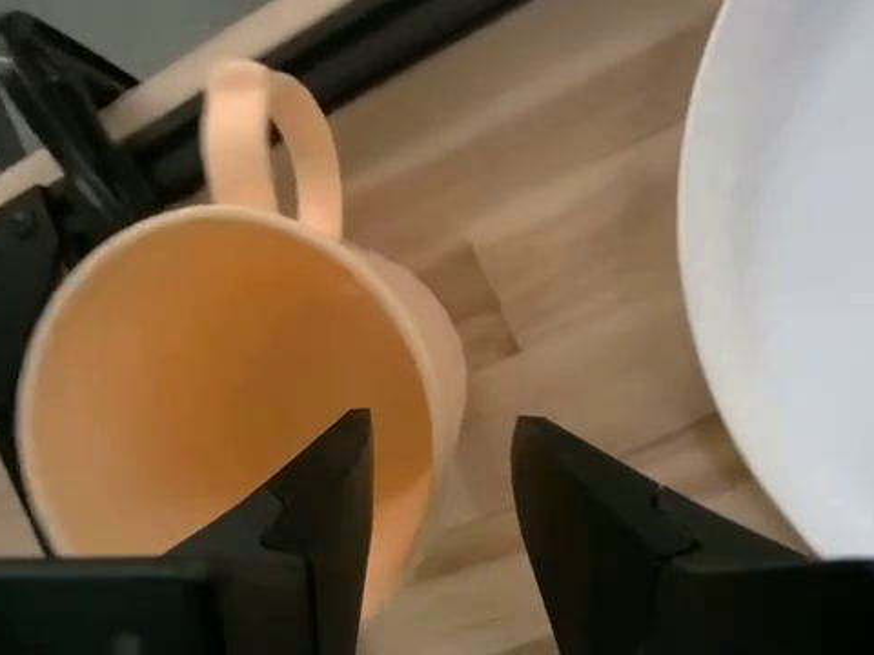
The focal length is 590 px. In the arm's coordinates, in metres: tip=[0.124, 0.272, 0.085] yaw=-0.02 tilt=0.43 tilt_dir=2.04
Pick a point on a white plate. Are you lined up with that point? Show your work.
White plate: at (823, 171)
Spot straight below the gripper: (481, 391)
Offset right in the picture: about 0.111 m
Offset up in the picture: about 0.072 m
Picture right, in the arm's axes = (cos(yaw), sin(yaw)) = (cos(-0.02), sin(-0.02)) = (1.000, -0.020)
Picture up, in the arm's axes = (-sin(yaw), cos(yaw)) = (0.020, 1.000)
Move = offset right * picture right + offset up * picture up = 0.111 * (1.000, -0.020) + 0.072 * (0.020, 1.000) = (0.112, 0.070) m
Goal = tip + move = (0.124, 0.272) + (0.112, 0.070) = (0.236, 0.342) m
Length of the move = sqrt(0.112^2 + 0.070^2) = 0.132 m
Lined up (within 0.02 m)? 0.132 >= 0.02, so no
